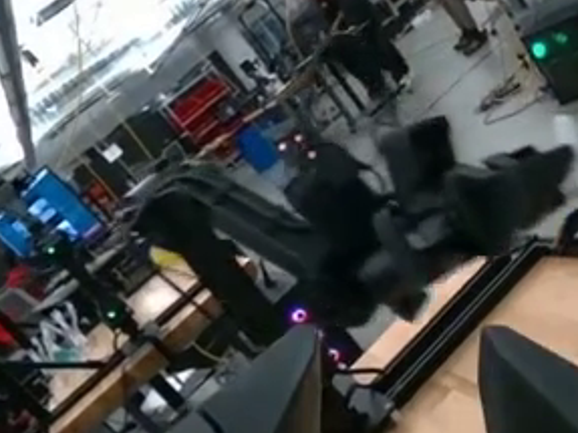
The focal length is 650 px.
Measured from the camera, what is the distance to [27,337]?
8.811 feet

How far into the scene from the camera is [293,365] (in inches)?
3.41

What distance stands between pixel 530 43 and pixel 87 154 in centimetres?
332.1

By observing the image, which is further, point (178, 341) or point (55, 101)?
point (55, 101)

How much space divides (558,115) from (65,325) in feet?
9.290

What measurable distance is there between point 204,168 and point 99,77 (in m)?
4.819

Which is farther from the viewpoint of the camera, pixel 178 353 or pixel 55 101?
pixel 55 101

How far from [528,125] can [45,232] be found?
107.69 inches

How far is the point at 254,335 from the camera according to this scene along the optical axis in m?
0.759

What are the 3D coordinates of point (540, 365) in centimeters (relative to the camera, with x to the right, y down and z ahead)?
(3.4, 2.0, 8.5)

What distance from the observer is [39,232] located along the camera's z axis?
3310 millimetres

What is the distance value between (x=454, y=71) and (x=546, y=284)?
505.1 cm

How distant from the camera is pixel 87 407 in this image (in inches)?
73.70

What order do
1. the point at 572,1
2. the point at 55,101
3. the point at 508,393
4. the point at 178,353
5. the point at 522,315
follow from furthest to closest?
the point at 55,101
the point at 572,1
the point at 178,353
the point at 522,315
the point at 508,393

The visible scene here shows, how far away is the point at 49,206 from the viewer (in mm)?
3322

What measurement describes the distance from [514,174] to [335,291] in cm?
20.2

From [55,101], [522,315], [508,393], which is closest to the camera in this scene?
[508,393]

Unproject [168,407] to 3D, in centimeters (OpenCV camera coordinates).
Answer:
(-60.4, 96.7, 333.0)

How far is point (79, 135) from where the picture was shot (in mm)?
5177

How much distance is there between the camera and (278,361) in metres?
0.088

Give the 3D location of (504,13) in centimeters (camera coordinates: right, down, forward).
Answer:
(135.6, -127.7, 405.2)

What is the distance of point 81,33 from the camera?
5.117 meters

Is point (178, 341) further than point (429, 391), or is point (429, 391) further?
point (178, 341)
